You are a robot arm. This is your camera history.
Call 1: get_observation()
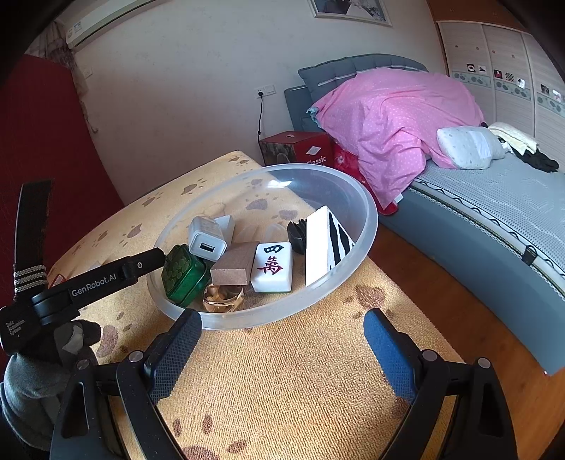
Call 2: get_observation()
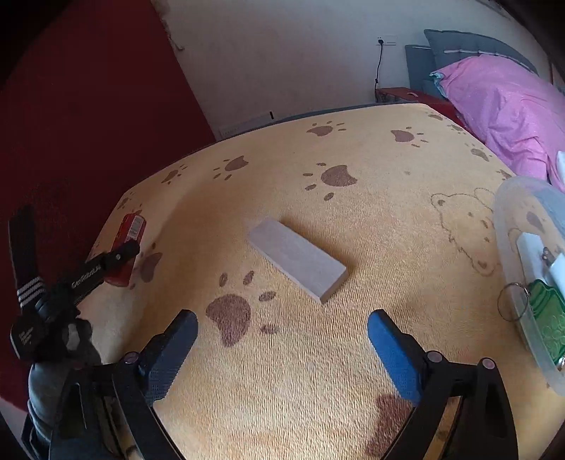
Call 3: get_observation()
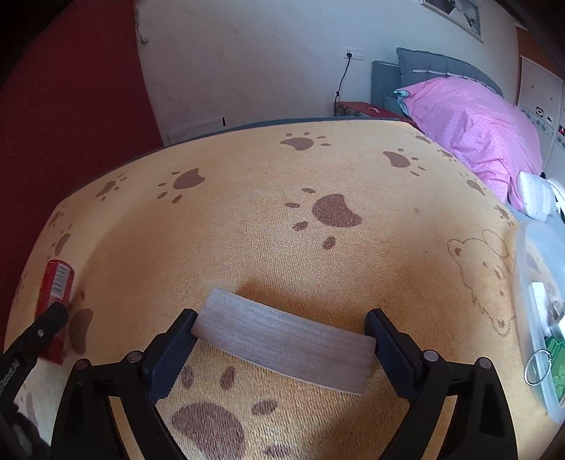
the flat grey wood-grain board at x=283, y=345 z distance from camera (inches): 3.8
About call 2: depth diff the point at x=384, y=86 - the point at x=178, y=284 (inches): 36.3
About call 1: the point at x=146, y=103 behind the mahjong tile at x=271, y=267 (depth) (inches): 37.2
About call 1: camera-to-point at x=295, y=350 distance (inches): 5.2
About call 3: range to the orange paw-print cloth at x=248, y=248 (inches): 6.2
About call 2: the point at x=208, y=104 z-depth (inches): 48.7
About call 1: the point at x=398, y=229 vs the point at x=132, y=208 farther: point at x=398, y=229
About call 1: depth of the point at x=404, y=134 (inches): 31.2
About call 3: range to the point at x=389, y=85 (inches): 43.5
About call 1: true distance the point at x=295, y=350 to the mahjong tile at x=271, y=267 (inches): 2.5
